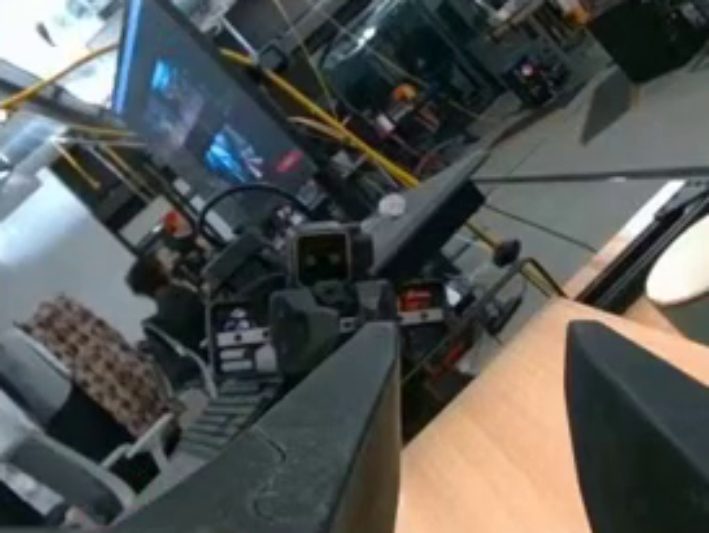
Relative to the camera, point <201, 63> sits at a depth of 119 centimeters.
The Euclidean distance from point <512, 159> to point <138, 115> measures 375 centimeters.
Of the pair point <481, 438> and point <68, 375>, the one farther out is point <68, 375>.
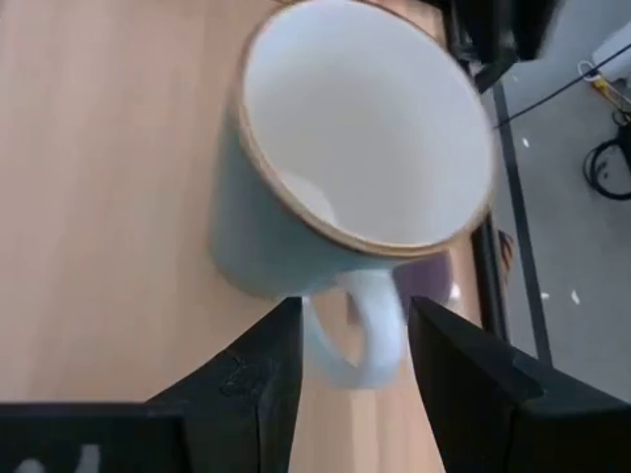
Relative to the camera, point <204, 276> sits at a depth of 22 centimeters.
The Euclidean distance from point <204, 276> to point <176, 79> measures 12 centimeters.
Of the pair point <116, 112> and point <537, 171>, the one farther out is point <537, 171>.
